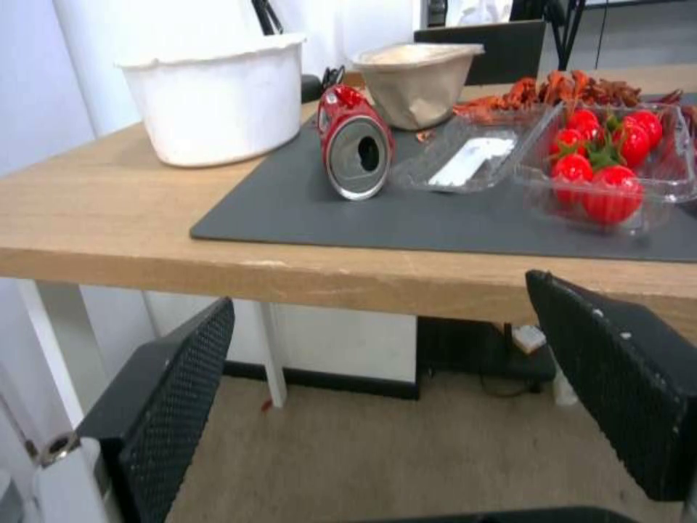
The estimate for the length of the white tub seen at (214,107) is 0.184 metres.
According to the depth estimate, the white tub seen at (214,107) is 0.379 metres from the camera.
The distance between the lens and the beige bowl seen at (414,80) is 0.404 metres.
